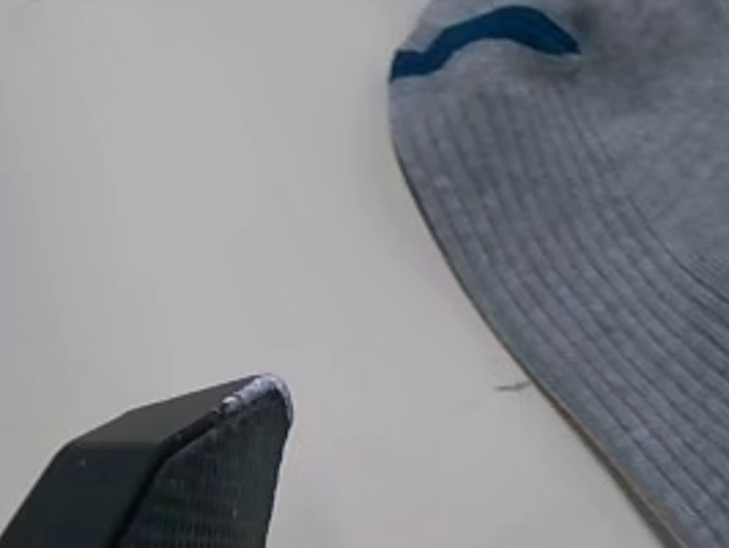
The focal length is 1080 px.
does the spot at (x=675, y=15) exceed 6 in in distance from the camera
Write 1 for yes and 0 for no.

1

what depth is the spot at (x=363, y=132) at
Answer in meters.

~0.192 m

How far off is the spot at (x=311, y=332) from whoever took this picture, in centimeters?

~17.5 cm

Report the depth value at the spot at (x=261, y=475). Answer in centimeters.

~10.0 cm

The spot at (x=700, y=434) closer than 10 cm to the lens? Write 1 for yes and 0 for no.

0

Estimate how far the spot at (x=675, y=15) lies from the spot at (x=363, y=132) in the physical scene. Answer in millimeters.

~68 mm

